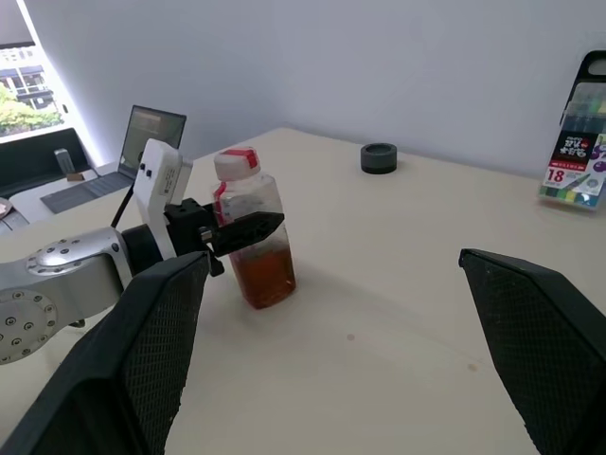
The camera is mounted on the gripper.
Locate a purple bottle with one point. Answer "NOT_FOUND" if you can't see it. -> NOT_FOUND
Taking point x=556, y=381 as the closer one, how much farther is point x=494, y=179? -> 501 millimeters.
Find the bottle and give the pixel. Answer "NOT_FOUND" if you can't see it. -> x=265, y=275
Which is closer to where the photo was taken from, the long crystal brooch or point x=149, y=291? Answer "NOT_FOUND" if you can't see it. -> NOT_FOUND
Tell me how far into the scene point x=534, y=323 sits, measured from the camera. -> That's 72 millimeters.
